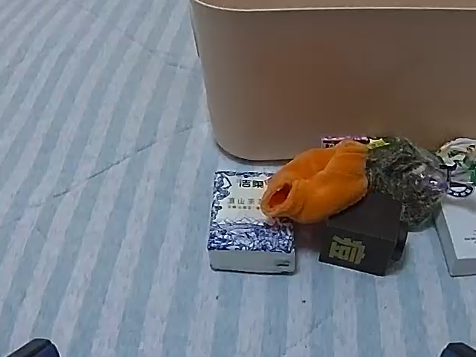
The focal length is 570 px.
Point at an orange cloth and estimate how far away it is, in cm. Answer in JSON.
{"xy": [316, 180], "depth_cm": 29.5}
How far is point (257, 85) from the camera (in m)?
0.335
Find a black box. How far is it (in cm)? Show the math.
Location: (362, 242)
Opposite edges: (353, 270), (372, 191)
Apparent size = √((372 − 353)² + (270 − 191)²) = 81 px
True size ≈ 4.4 cm
Depth = focal length × true size / apparent size = 570 × 4.4 / 81 = 31.0 cm
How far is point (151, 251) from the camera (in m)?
0.319
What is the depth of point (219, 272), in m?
0.309
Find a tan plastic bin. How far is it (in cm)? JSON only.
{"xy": [393, 69], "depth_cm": 32.6}
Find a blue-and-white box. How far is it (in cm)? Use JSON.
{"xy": [251, 223], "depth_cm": 30.7}
